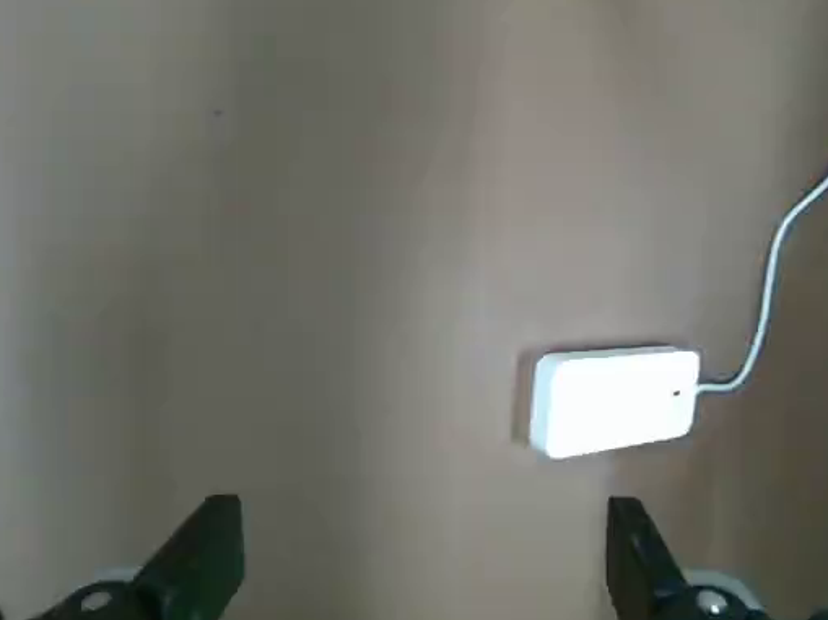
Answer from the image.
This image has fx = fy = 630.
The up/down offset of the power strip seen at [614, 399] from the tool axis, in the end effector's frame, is 0.088 m down.
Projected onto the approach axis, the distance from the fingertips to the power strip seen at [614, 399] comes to 0.404 m.
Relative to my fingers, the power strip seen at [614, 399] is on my right.
